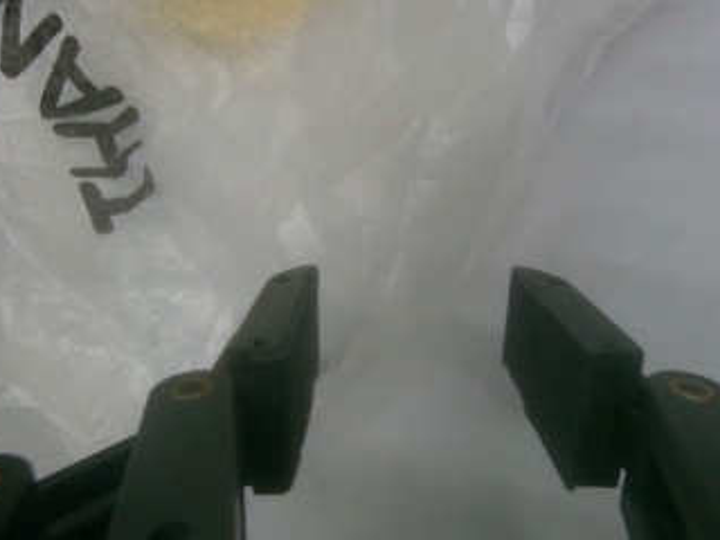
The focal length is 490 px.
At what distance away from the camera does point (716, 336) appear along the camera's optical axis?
12.5 cm

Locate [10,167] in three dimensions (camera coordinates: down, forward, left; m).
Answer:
(-0.036, 0.175, 0.124)

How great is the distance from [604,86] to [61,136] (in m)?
0.18

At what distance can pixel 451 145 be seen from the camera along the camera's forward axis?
5.51 inches

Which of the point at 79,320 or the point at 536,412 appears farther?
the point at 79,320

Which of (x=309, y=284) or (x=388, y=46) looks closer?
(x=309, y=284)

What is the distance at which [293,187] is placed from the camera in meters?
0.15

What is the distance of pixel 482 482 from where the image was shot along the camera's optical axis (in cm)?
12.3

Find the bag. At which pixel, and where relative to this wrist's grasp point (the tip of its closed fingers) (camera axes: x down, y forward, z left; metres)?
(120,280), offset (-0.003, 0.042, 0.086)

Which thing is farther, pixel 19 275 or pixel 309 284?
pixel 19 275

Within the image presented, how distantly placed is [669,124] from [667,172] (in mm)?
16

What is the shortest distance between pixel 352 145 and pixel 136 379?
0.304ft

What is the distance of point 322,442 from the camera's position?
136 millimetres

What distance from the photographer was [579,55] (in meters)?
0.15

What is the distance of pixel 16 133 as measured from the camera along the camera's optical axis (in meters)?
0.18

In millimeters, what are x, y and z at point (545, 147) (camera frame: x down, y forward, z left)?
(-36, 141, -54)

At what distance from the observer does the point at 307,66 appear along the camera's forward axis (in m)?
0.16

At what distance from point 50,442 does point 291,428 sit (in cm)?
10.0
